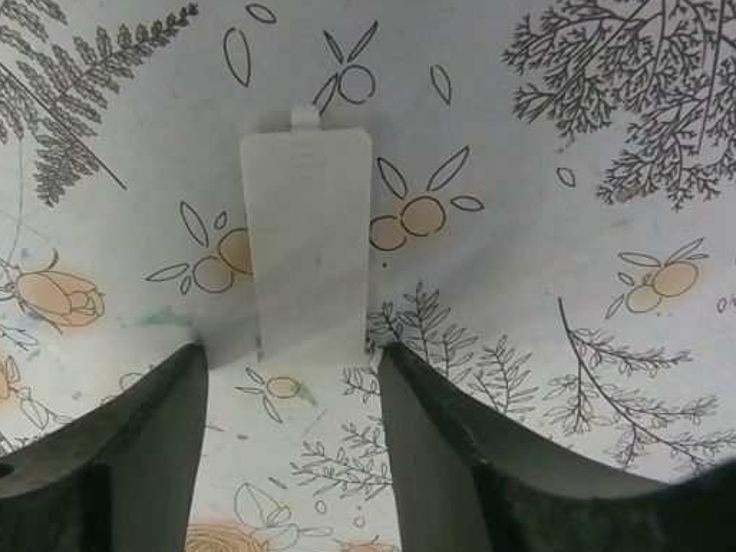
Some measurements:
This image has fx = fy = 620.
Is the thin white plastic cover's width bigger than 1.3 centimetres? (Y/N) Y
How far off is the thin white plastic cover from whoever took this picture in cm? around 11.6 centimetres
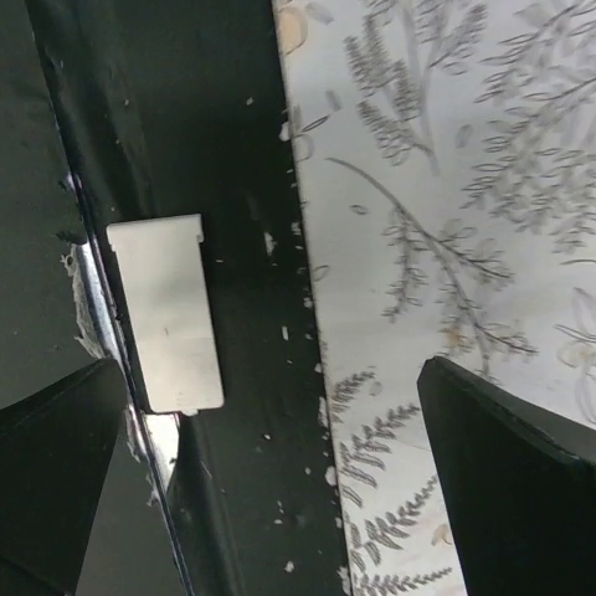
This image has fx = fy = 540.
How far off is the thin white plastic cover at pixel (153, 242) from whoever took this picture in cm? around 15.5 centimetres
